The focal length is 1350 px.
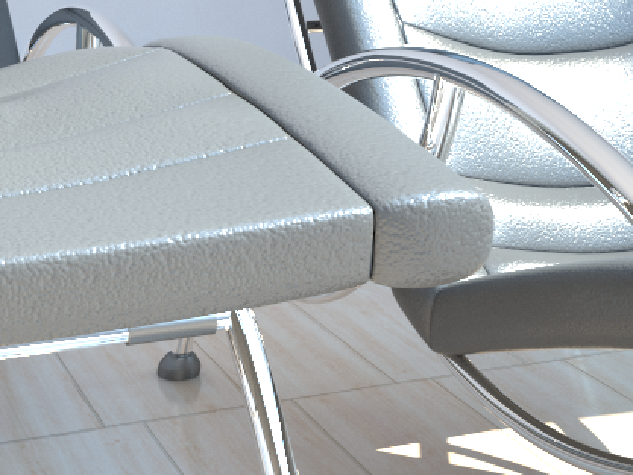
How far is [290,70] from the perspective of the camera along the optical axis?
945 millimetres

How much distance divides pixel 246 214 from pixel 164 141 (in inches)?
5.7

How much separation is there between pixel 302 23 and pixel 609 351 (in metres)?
0.95

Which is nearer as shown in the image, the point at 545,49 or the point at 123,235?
the point at 123,235

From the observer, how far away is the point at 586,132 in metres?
1.12

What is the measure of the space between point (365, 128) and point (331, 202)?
12 cm

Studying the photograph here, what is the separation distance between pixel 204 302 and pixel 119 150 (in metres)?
0.16

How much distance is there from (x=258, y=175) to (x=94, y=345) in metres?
0.58

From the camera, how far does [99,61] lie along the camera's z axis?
1069 millimetres

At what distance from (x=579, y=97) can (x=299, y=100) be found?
0.98 m

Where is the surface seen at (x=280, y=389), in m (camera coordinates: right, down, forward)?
(-0.06, 0.25, 2.25)

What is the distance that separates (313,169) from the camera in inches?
29.3

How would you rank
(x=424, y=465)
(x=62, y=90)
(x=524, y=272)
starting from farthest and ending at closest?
(x=424, y=465), (x=524, y=272), (x=62, y=90)

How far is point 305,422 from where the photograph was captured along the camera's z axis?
2122 millimetres

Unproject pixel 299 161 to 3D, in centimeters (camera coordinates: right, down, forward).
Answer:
(-1, -4, 76)

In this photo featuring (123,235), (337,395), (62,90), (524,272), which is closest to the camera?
(123,235)

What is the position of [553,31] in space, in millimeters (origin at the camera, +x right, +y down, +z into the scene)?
(310, -273, 1809)

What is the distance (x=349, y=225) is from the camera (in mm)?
684

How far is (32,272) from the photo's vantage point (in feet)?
2.04

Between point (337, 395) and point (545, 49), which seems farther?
point (337, 395)

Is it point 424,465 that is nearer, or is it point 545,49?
point 545,49

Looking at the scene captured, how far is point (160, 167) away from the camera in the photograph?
778 millimetres

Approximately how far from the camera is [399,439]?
207 centimetres
